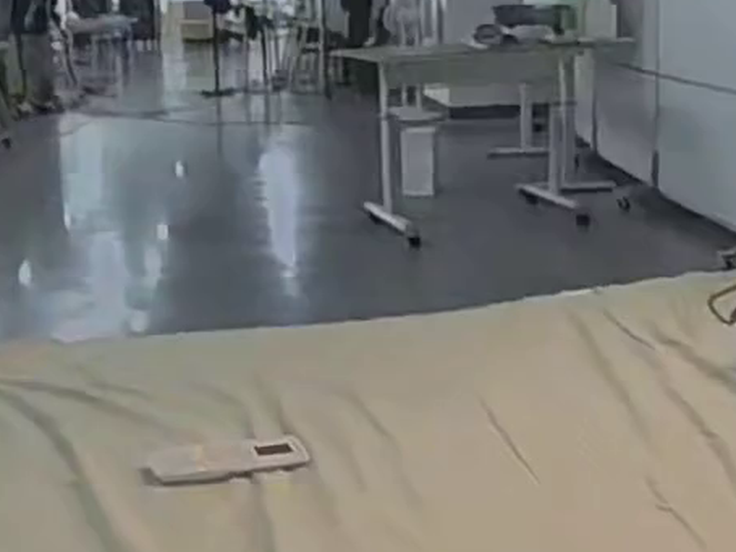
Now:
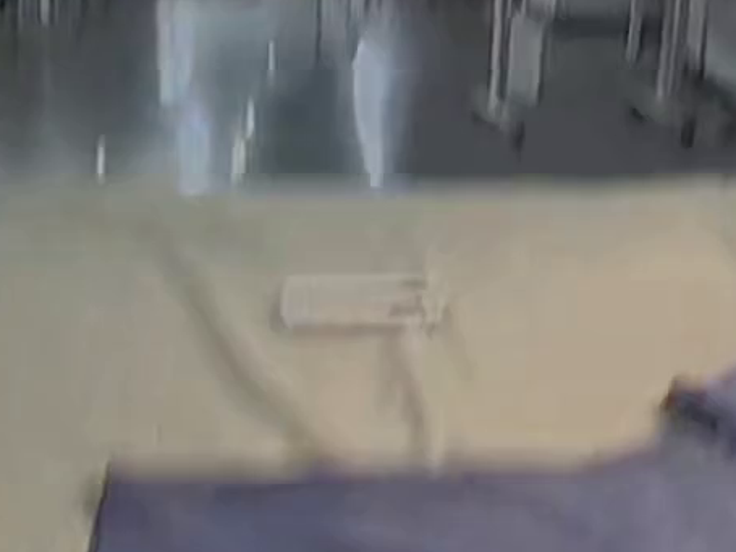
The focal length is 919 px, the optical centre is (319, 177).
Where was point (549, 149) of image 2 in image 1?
[446, 247]
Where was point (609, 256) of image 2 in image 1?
[472, 386]
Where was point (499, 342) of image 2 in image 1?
[358, 488]
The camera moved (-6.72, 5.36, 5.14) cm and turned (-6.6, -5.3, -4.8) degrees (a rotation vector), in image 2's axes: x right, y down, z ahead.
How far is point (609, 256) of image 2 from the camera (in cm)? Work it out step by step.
In image 1: (472, 386)
Lens distortion: too large to triangulate
Estimated depth ≈ 102.5 cm
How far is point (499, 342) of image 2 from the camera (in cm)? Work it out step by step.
In image 1: (358, 488)
Lens distortion: too large to triangulate
Estimated depth ≈ 81.9 cm
